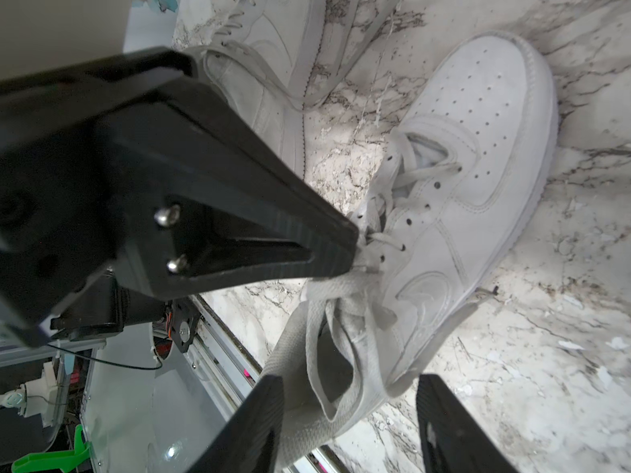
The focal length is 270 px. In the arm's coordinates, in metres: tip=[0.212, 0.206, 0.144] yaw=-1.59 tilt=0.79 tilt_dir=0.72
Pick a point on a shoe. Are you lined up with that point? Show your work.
Shoe: at (441, 218)
Going straight down, the gripper lands at: (418, 342)
Offset right in the image: about 0.016 m
Offset up in the image: about 0.067 m
Image right, in the arm's axes = (cos(yaw), sin(yaw)) = (cos(-1.59), sin(-1.59)) = (-0.019, -1.000)
Image up, in the arm's axes = (-sin(yaw), cos(yaw)) = (1.000, -0.019)
Move = offset right * image right + offset up * image up = 0.016 * (-0.019, -1.000) + 0.067 * (1.000, -0.019) = (0.067, -0.017) m
New position = tip + move = (0.212, 0.206) + (0.067, -0.017) = (0.279, 0.189) m
Length of the move = sqrt(0.067^2 + (-0.017)^2) = 0.069 m
Lined up (within 0.02 m)? 0.069 >= 0.02, so no
